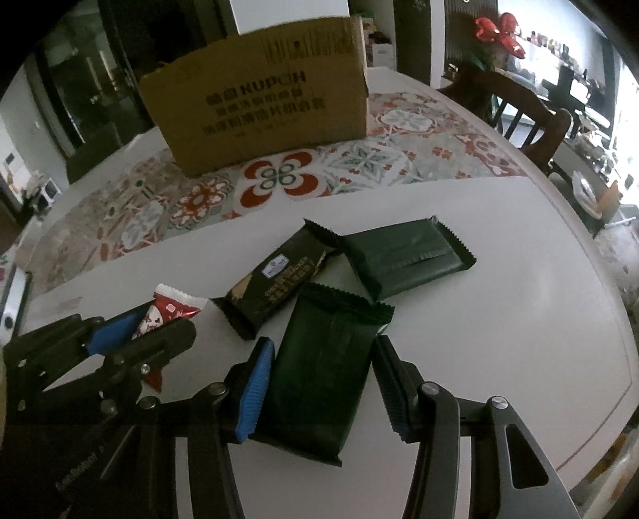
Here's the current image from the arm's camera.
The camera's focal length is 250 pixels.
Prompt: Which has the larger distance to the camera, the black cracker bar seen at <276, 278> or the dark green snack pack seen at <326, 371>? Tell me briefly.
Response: The more distant is the black cracker bar.

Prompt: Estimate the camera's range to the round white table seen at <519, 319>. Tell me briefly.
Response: Looks like 12.4 centimetres.

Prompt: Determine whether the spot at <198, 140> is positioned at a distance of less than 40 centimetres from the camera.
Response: yes

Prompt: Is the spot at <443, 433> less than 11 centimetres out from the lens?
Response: yes

